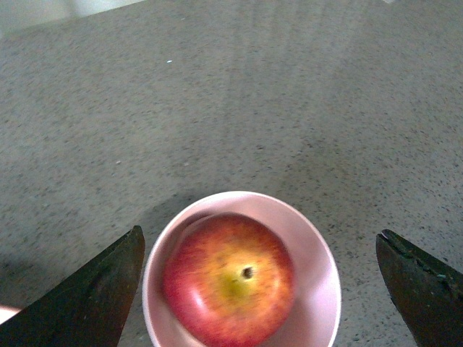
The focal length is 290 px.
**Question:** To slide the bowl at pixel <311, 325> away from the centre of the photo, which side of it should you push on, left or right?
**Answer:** left

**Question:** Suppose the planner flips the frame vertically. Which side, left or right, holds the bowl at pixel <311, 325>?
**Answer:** right

